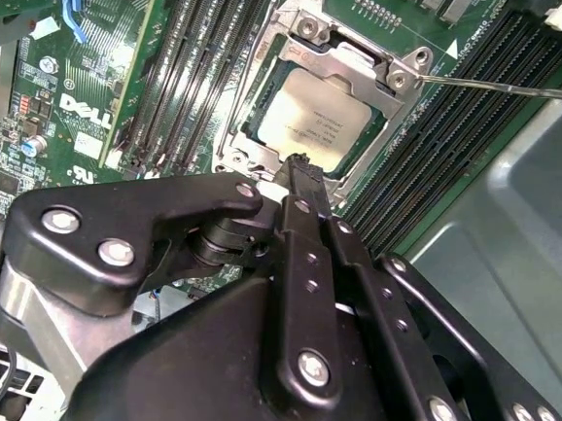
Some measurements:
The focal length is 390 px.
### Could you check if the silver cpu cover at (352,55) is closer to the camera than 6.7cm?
No.

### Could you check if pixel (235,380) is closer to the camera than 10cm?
Yes.

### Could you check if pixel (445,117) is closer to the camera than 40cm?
Yes.

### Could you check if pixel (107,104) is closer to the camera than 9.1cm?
No.

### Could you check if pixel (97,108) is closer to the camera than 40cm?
Yes.

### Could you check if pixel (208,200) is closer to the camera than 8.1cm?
No.

